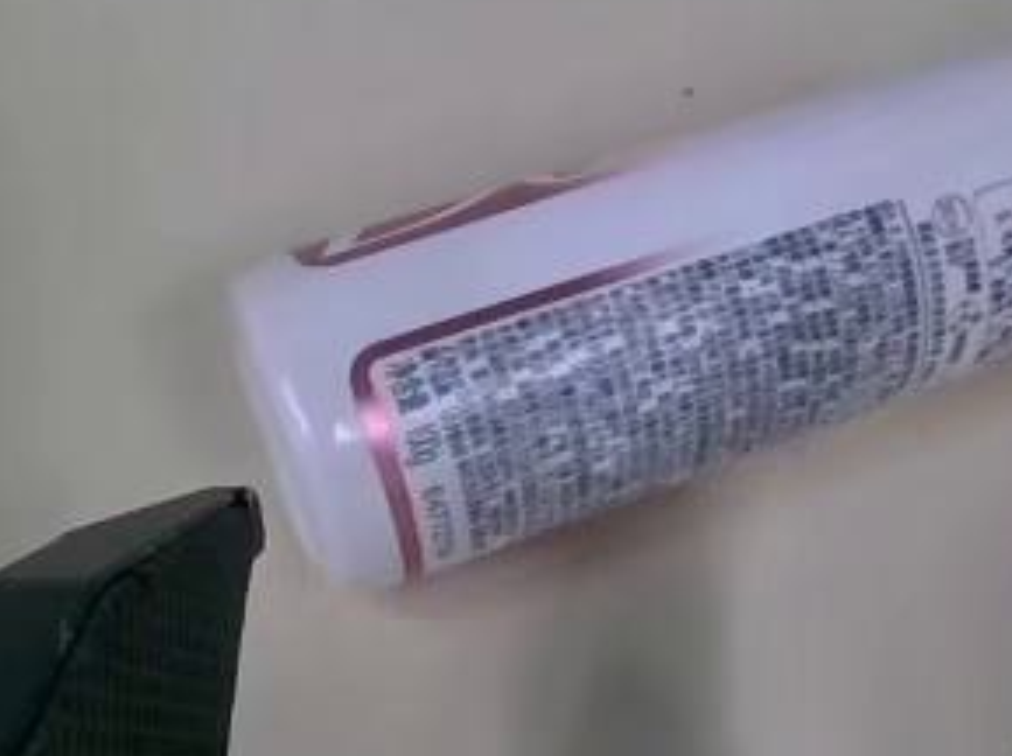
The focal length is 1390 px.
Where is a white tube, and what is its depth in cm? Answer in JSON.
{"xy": [495, 365], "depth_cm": 15.8}
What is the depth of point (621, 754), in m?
0.163
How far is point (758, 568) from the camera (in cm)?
17.7
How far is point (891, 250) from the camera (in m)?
0.170
